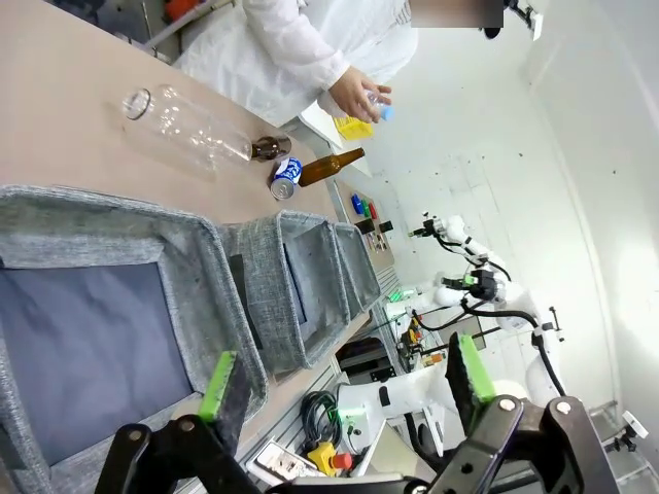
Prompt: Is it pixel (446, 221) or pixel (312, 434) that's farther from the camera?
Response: pixel (446, 221)

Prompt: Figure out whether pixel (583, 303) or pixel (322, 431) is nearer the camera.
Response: pixel (322, 431)

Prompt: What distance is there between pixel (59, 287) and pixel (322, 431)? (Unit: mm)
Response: 774 mm

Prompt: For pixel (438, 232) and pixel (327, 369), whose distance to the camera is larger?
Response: pixel (438, 232)

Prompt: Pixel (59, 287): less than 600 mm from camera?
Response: yep

